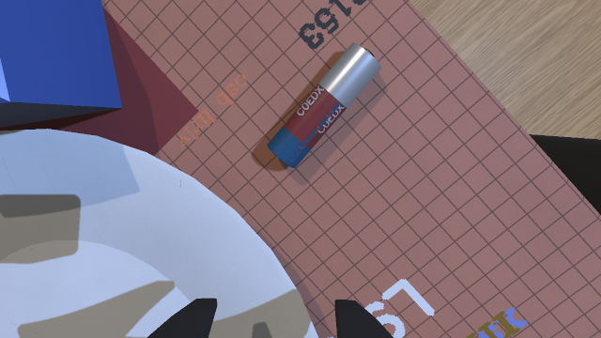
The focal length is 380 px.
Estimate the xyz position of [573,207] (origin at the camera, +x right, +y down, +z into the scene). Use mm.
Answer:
(105, 15, 145)

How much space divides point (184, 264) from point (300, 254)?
0.048 m

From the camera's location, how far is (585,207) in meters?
0.145

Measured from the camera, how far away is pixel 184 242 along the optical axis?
15.1 centimetres

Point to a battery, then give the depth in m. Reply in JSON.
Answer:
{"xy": [324, 105], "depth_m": 0.136}

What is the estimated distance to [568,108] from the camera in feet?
2.506

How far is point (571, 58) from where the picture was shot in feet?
2.466

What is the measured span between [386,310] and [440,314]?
0.88 inches

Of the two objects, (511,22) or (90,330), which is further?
(511,22)

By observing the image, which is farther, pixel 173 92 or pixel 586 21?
pixel 586 21

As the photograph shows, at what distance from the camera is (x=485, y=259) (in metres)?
0.151

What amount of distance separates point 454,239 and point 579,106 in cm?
80.7

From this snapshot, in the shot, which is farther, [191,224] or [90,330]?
[90,330]

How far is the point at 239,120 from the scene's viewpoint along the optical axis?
15.4 centimetres

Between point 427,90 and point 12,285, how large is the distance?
0.199 metres

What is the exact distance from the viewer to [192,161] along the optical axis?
15.8 centimetres

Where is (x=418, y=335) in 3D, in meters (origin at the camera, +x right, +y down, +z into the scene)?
(0.050, 0.070, 0.158)

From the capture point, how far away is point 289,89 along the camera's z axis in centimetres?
15.0
